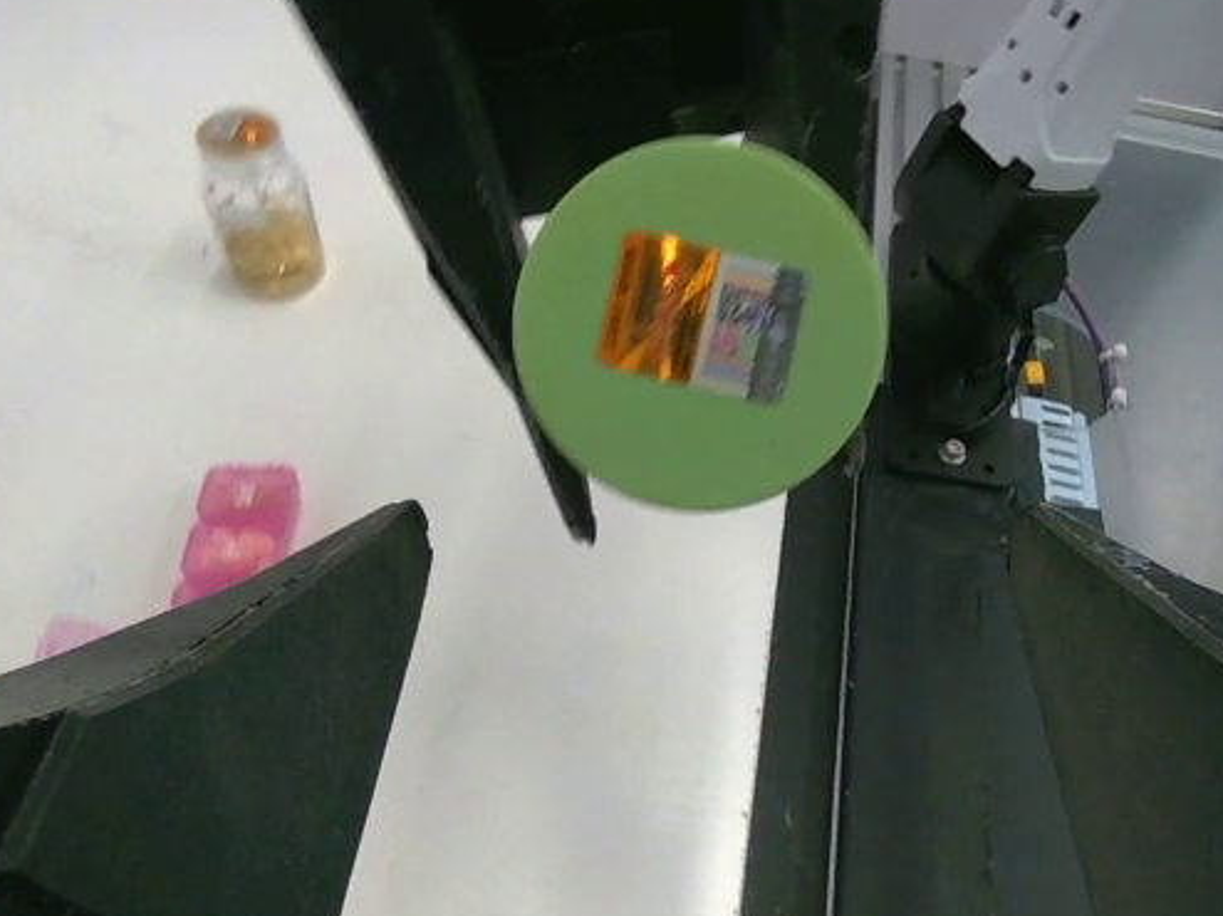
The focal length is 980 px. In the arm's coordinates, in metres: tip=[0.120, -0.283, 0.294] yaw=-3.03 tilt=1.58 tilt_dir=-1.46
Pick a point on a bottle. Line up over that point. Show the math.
Bottle: pixel (256, 189)
Where the gripper would land: (714, 525)
Gap right in the picture ~ -0.209 m
Gap up in the picture ~ 0.313 m
Picture right, in the arm's axes = (cos(yaw), sin(yaw)) = (cos(-3.03), sin(-3.03)) = (-0.994, -0.111)
Picture up, in the arm's axes = (-sin(yaw), cos(yaw)) = (0.111, -0.994)
Move = gap right * picture right + gap up * picture up = -0.209 * (-0.994, -0.111) + 0.313 * (0.111, -0.994) = (0.242, -0.288) m
Target = tip + move = (0.120, -0.283) + (0.242, -0.288) = (0.362, -0.571) m
Distance to move = sqrt(0.242**2 + (-0.288)**2) = 0.376 m
Lined up to begin with (within 0.02 m)? 0.376 >= 0.02, so no
